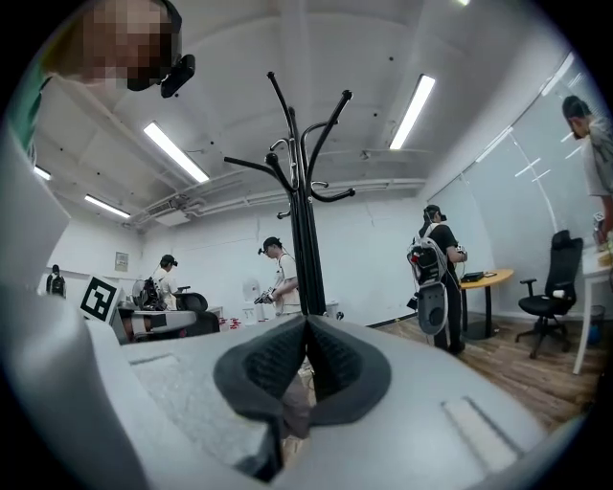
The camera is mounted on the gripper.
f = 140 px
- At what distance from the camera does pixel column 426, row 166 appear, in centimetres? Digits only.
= 250.8
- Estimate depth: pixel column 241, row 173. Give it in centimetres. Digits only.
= 274.1
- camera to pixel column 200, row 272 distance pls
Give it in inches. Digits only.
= 116.9
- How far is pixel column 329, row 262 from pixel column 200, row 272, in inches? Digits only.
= 118.3
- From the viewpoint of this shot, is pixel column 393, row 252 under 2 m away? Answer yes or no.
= no
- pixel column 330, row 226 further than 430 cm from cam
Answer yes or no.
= no
